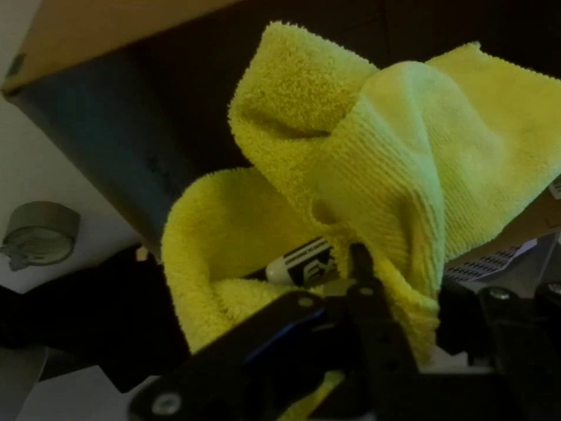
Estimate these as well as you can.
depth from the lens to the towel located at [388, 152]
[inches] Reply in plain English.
Approximately 5.2 in.

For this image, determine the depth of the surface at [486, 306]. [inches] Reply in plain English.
4.5 in.

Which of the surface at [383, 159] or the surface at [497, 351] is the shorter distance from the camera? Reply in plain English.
Should be the surface at [497, 351].

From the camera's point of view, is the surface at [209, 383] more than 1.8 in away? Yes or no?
Yes

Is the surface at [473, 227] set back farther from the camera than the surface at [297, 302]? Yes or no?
Yes

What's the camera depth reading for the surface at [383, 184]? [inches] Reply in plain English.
The surface at [383, 184] sits about 5.3 in away.

